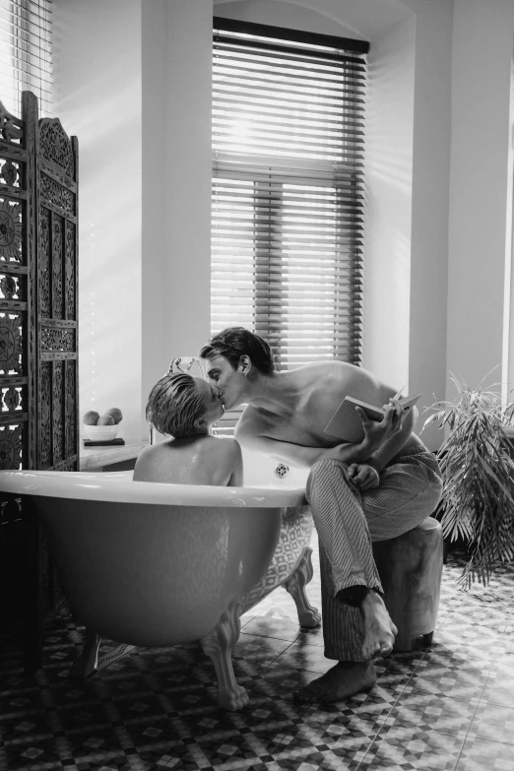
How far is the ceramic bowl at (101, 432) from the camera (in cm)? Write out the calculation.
Edge pixels: (83, 433), (117, 433)
Real size ≈ 14.9 cm
Size in pixels = 117 − 83 = 34 px
Focal length ≈ 780 px
Distance from the camera = focal length × real size / size in pixels = 780 × 14.9 / 34 = 341.8 cm
